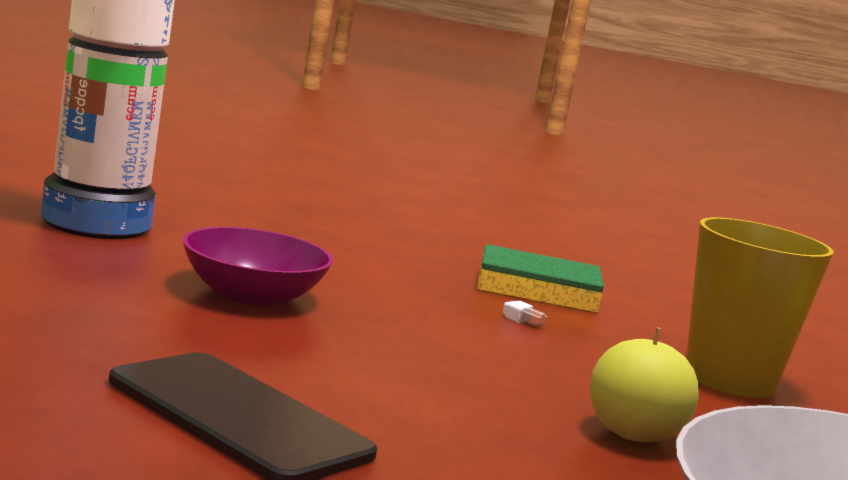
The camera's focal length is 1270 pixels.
In this image, the depth of the cup at (750, 302) is roughly 0.850 m.
The z-distance from the camera to the bowl at (257, 256) is 0.933 m.
The phone at (243, 417) appears at a camera distance of 0.664 m.
Looking at the can at (96, 211) and the surface at (548, 141), the one further back is the surface at (548, 141).
